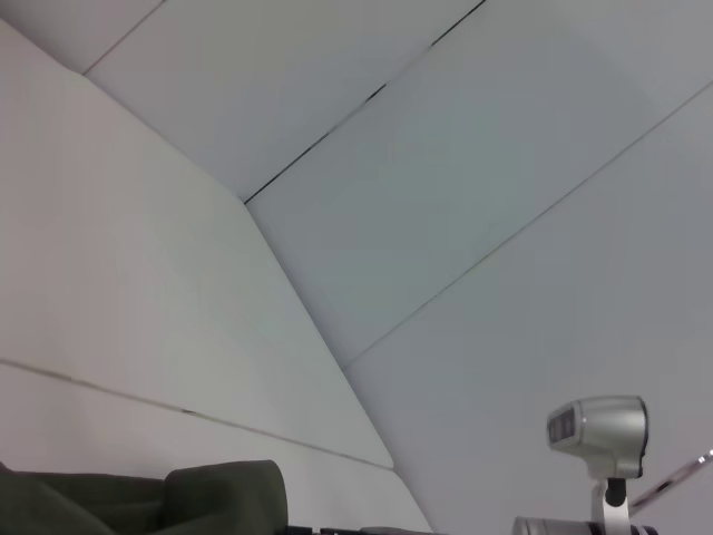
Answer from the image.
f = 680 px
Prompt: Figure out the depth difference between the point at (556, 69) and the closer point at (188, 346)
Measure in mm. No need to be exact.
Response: 410 millimetres.

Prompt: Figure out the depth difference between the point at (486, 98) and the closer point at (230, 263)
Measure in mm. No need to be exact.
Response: 167 millimetres.

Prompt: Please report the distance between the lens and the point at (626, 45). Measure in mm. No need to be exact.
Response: 1015 millimetres.

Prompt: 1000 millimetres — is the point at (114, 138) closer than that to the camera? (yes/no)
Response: Yes.

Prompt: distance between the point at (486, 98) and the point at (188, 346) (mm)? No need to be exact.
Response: 679 millimetres.

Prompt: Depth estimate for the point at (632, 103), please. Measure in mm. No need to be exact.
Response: 985 millimetres.

